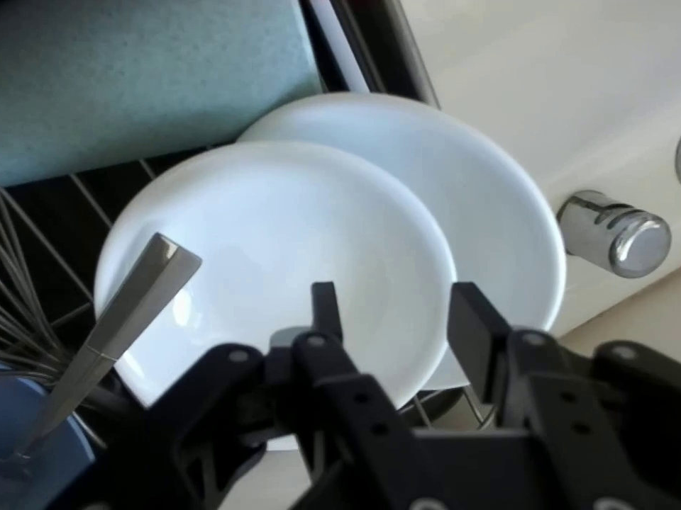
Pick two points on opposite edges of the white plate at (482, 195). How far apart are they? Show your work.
Actual size ≈ 9.8 cm
Edges: (305, 99), (564, 275)
Size in pixels = sqrt((564 - 305)^2 + (275 - 99)^2) = 313 px
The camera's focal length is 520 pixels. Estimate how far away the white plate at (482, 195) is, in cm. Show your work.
Depth = focal length * actual size / size in pixels = 520 * 9.8 / 313 = 16.3 cm
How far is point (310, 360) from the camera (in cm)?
11.8
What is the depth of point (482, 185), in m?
0.158
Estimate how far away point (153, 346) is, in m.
0.205
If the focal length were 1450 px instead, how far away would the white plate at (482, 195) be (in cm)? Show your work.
Depth = focal length * actual size / size in pixels = 1450 * 9.8 / 313 = 45.4 cm
